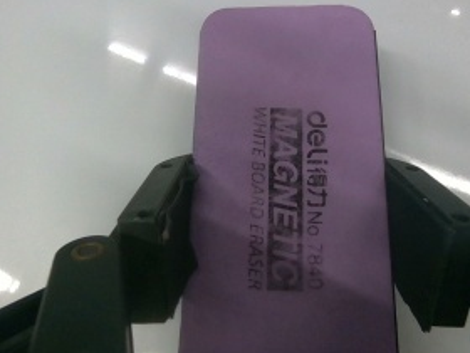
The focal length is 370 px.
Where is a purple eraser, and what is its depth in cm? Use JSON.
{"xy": [289, 301], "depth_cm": 7.8}
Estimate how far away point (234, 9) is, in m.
0.094
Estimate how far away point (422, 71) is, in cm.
13.1
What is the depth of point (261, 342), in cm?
7.7
